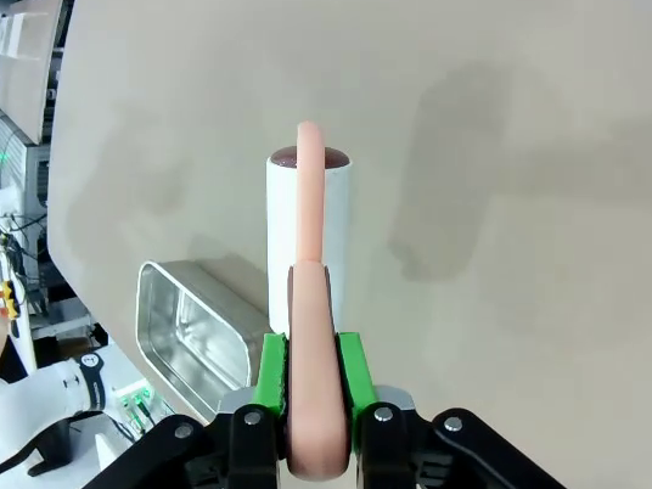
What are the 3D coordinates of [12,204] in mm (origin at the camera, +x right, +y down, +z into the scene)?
(-1304, -171, 1516)

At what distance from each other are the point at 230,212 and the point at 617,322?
1.136 feet

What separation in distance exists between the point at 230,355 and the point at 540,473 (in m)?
0.407

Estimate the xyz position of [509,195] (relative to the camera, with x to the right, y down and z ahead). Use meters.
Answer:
(0.117, -0.032, 0.265)

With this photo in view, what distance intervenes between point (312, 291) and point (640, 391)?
22.4cm

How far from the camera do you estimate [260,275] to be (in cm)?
41.0

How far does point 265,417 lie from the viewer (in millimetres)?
106

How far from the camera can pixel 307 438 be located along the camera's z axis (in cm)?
10.9

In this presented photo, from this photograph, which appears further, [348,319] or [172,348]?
[172,348]

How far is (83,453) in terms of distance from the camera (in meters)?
2.534

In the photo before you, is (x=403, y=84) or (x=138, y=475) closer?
(x=138, y=475)

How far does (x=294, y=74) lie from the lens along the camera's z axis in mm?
357

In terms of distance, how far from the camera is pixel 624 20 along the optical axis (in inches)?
7.85

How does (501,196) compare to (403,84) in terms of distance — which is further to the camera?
(403,84)

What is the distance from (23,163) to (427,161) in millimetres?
1772

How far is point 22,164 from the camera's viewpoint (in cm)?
148.8

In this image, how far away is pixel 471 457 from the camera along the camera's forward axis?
3.61 inches

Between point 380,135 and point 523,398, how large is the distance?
213mm

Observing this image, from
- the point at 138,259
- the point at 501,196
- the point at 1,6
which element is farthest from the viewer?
the point at 1,6

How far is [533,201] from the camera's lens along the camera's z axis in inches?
10.05

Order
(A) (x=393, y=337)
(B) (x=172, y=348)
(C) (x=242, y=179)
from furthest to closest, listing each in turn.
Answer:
(B) (x=172, y=348), (C) (x=242, y=179), (A) (x=393, y=337)

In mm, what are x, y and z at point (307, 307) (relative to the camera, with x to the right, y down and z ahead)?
(-7, 23, 159)

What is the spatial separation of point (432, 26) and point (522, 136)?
10.1cm
